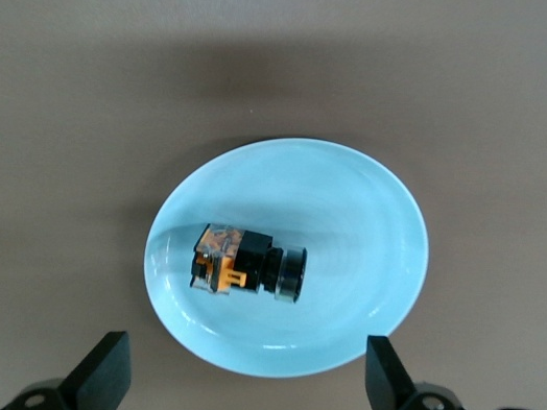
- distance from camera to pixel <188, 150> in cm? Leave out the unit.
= 24.4
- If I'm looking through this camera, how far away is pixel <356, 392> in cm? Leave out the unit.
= 34.4
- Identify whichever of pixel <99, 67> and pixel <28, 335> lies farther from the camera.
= pixel <28, 335>
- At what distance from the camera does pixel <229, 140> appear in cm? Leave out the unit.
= 24.3
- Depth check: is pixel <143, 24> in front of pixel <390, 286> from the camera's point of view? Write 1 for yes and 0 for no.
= 1
